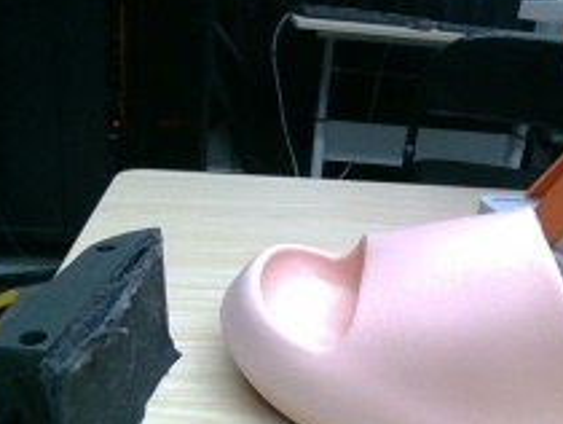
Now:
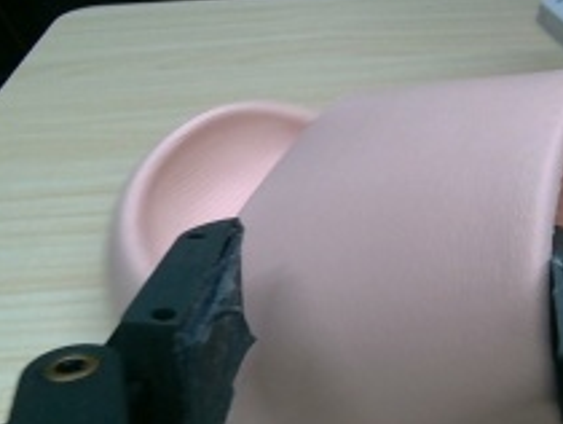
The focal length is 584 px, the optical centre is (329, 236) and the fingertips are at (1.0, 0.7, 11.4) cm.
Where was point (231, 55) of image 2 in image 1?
[264, 212]
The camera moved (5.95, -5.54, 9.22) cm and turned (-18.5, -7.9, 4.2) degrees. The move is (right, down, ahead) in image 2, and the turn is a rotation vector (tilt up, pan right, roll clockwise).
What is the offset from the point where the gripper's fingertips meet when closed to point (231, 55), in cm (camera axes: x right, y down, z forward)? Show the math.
Same point in image 1: (264, 212)
Lens distortion: small
With the camera's turn undone = (264, 212) rotated by (18.5, 7.9, -4.2) degrees = (335, 16)
Disparity in x = 335 - 231 = 104 px
Pixels from centre = 335 - 329 = 6 px
Depth = (focal length × move right - pixels from centre × move ahead) / disparity = (584 × 5.95 - 6 × 9.22) / 104 = (3474.8 - 55.32) / 104 = 3419.48 / 104 = 32.9 cm
Right of the camera = (x - centre x) × depth / focal length = (231 - 329) × 32.9 / 584 = -5.5 cm
Down from the camera = (y - centre y) × depth / focal length = (55 - 236) × 32.9 / 584 = -10.2 cm
Offset = (right, down, depth) - fingertips = (-5.5, -10.2, 32.9) - (1.0, 0.7, 11.4) = (-6.5, -10.9, 21.5) cm
Would the fingertips close on that exact spot? no
